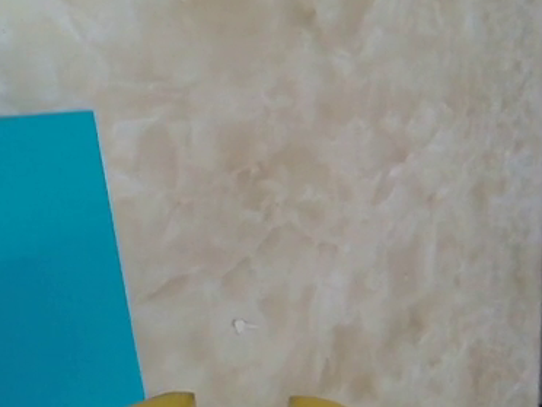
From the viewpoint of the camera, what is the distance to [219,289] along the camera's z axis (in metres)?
0.249

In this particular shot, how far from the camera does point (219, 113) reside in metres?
0.244

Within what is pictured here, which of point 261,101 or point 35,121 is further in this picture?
point 261,101

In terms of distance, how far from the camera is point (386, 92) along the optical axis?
0.347 m

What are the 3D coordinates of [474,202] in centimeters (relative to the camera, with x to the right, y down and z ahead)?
(15.7, -0.1, 45.4)

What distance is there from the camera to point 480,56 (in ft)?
1.475

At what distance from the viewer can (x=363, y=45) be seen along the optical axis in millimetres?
326

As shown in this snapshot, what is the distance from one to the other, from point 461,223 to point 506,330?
0.491 feet

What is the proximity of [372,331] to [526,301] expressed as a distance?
0.287 m

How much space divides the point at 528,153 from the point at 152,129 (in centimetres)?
43.2

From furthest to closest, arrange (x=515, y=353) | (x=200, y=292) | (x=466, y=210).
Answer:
1. (x=515, y=353)
2. (x=466, y=210)
3. (x=200, y=292)

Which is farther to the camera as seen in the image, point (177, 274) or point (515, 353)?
point (515, 353)

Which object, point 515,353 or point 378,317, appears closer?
point 378,317

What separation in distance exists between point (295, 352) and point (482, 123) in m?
0.268

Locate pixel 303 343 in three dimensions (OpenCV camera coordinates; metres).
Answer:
(0.017, 0.072, 0.297)

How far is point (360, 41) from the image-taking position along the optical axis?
12.72 inches

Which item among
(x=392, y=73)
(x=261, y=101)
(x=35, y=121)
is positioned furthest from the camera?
(x=392, y=73)

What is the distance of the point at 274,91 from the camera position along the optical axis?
270 mm

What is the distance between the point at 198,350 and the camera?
9.50 inches

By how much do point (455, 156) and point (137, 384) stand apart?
0.302 meters

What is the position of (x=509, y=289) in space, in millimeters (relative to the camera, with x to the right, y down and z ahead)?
(214, 77, 525)

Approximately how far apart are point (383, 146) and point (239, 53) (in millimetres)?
129

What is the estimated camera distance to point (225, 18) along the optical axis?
0.244 meters
